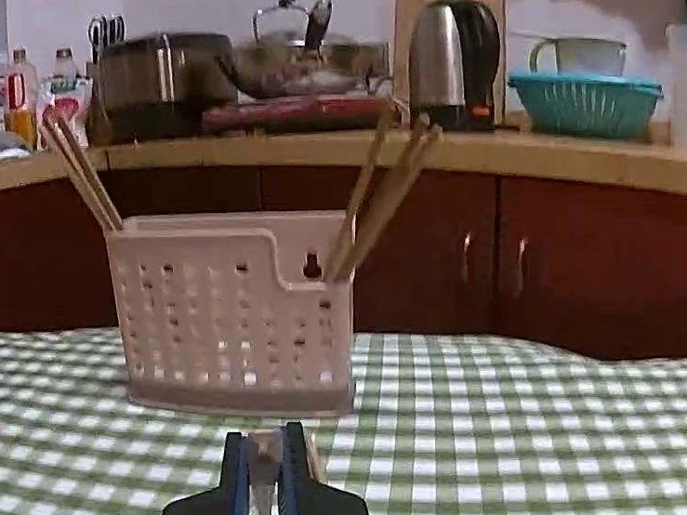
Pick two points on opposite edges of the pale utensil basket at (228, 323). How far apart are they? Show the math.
Physical size ≈ 17.8 cm
Edge pixels: (119, 319), (352, 312)
Size in pixels = √((352 − 119)² + (319 − 312)²) = 233 px
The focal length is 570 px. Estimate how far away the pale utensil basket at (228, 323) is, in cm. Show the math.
Depth = focal length × physical size ÷ size in pixels = 570 × 17.8 ÷ 233 = 43.5 cm
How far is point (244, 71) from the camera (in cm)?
102.5
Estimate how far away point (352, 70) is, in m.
1.006
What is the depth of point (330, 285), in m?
0.390
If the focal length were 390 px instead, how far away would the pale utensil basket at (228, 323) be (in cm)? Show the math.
Depth = focal length × physical size ÷ size in pixels = 390 × 17.8 ÷ 233 = 29.8 cm
